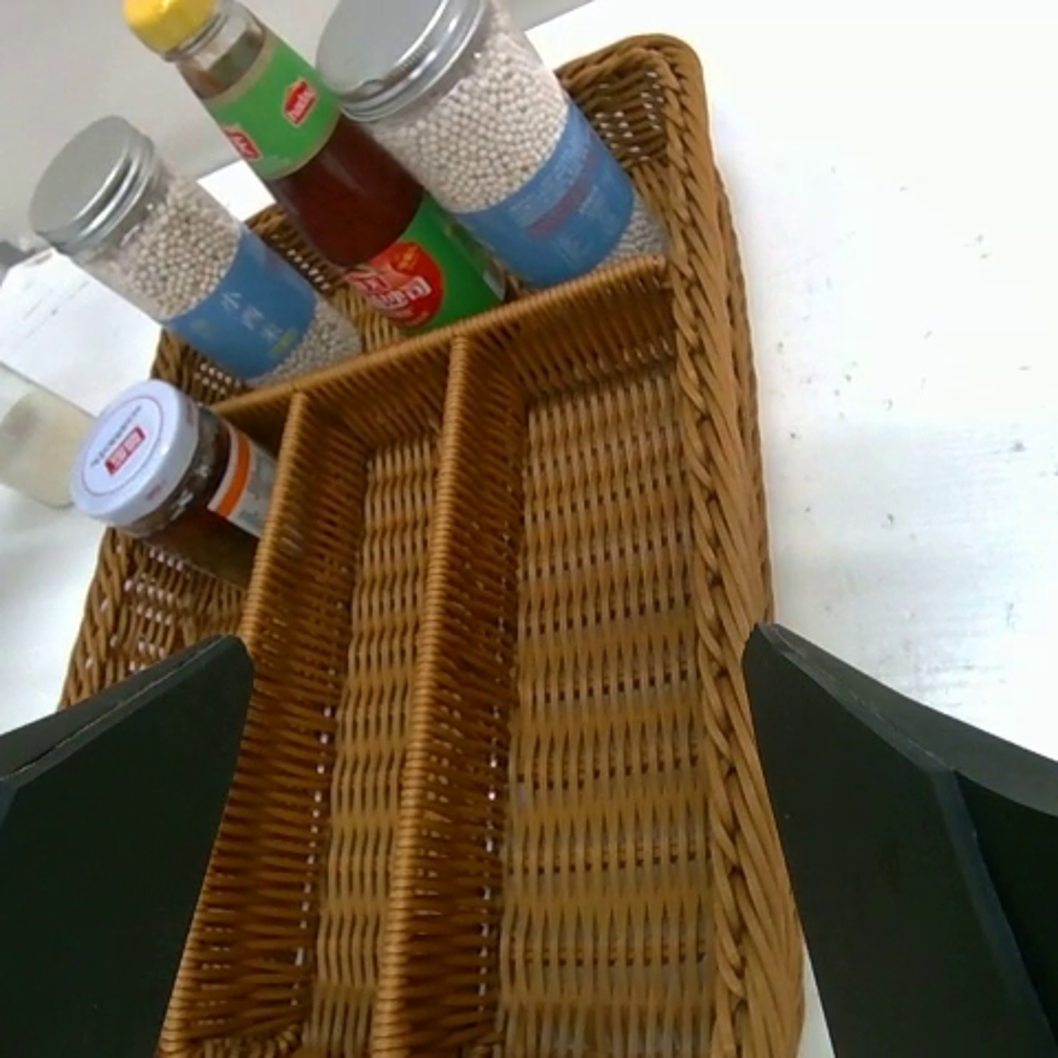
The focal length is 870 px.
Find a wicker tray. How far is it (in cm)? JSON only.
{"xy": [499, 838], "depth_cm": 29.1}
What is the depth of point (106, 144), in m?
0.337
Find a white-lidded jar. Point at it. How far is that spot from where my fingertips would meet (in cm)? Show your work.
Where the fingertips would meet: at (495, 649), depth: about 14.9 cm
White-lidded jar: at (444, 78), depth: about 25.7 cm
Ahead = object depth - fingertip depth = 25.7 - 14.9 = 10.8 cm
Right of the fingertips: about -1.9 cm
Down from the fingertips: about -15.6 cm
Distance = sqrt(ahead^2 + right^2 + down^2) = sqrt(10.8^2 + (-1.9)^2 + (-15.6)^2) = 19.1 cm
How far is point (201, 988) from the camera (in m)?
0.279
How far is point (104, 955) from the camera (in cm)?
9.7
